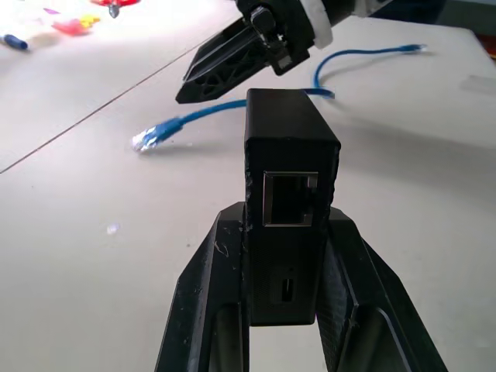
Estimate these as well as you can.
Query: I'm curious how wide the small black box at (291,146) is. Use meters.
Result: Probably around 0.020m.
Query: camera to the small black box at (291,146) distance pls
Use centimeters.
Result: Estimated at 6.9cm.
